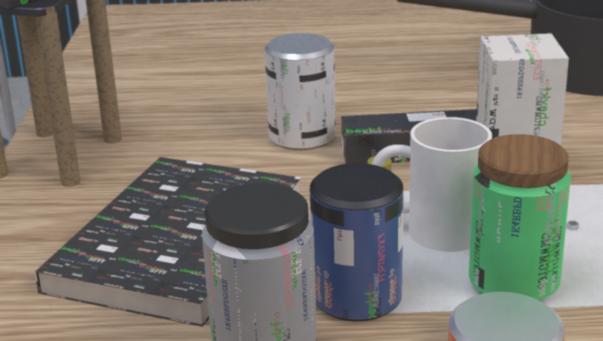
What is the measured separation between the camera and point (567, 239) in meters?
0.947

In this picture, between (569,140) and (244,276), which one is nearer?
(244,276)

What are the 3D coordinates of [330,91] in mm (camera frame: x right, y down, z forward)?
(31, -83, 1111)

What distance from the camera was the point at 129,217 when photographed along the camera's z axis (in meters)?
0.961

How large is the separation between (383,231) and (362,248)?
0.021 metres

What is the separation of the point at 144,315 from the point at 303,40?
38.4 centimetres

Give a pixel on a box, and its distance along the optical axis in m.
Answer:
[522,85], 0.987 m

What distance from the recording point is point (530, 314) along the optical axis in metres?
0.785

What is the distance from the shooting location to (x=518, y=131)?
100.9cm

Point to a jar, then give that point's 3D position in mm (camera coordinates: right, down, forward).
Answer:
(259, 265), at (-29, 65, 717)

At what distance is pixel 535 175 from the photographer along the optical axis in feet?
2.627

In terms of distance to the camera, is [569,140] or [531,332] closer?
[531,332]

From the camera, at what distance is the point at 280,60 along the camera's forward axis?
108.2 cm

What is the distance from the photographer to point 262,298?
0.730 metres

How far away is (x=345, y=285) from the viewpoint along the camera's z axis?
82.4cm

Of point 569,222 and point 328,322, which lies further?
point 569,222

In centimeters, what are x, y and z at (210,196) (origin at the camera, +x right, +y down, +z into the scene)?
(-8.6, 2.5, 99.2)

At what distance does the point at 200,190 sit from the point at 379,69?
0.408m

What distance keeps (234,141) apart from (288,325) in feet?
1.428
